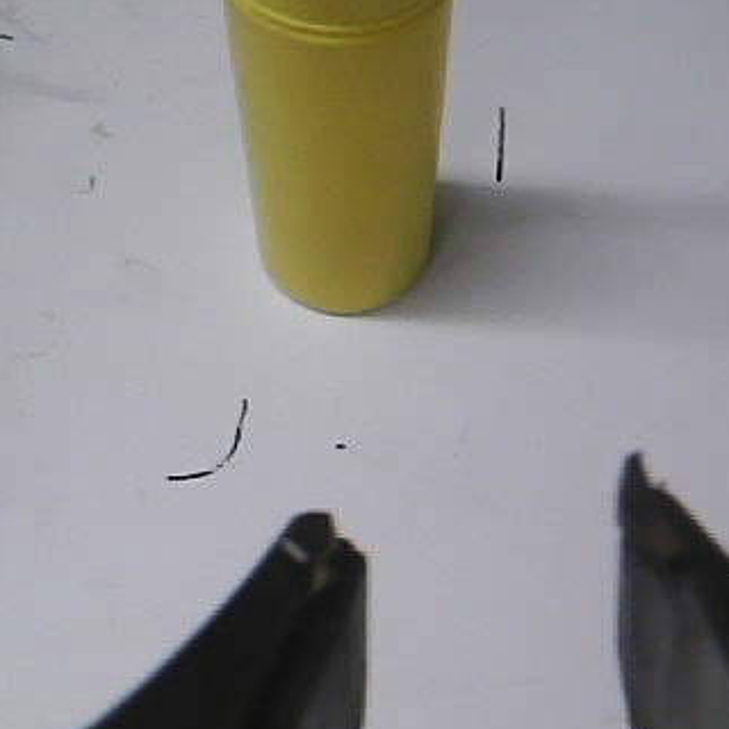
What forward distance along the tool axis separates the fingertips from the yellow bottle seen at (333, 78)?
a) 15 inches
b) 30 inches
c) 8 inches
c) 8 inches

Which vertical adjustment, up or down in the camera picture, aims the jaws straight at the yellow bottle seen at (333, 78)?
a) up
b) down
a) up

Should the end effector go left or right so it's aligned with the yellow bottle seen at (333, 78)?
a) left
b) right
a) left

